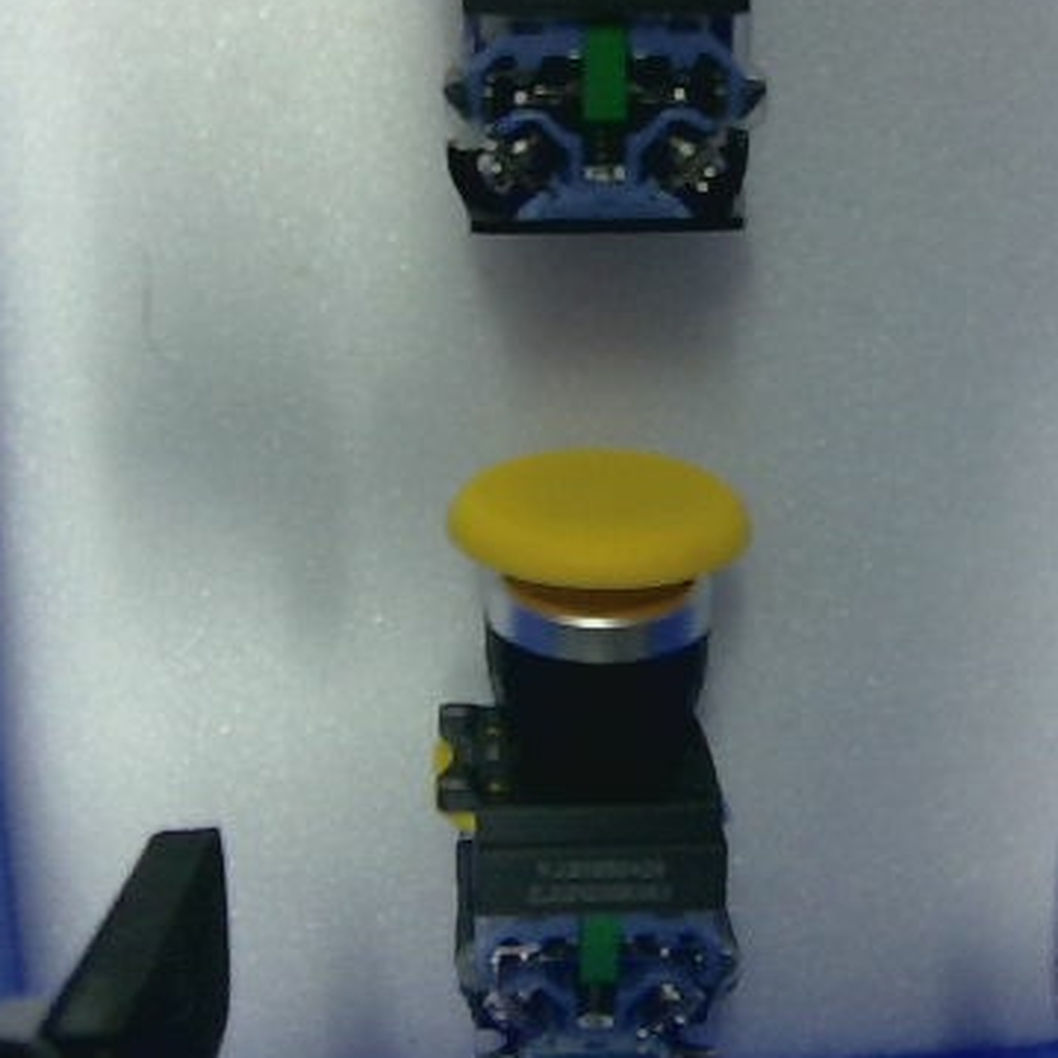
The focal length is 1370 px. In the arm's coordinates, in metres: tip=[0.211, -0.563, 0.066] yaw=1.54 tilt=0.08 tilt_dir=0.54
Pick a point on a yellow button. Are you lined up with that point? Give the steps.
Yellow button: at (584, 520)
Where the gripper would land: (645, 803)
Error right in the image ≈ -0.007 m
Error up in the image ≈ 0.035 m
Image right, in the arm's axes = (cos(yaw), sin(yaw)) = (cos(1.54), sin(1.54)) = (0.031, 1.000)
Image up, in the arm's axes = (-sin(yaw), cos(yaw)) = (-1.000, 0.031)
Move = error right * image right + error up * image up = -0.007 * (0.031, 1.000) + 0.035 * (-1.000, 0.031) = (-0.035, -0.006) m
Goal = tip + move = (0.211, -0.563) + (-0.035, -0.006) = (0.176, -0.569) m
Distance to move = sqrt((-0.035)^2 + (-0.006)^2) = 0.036 m
Lined up (within 0.02 m)? 0.036 >= 0.02, so no
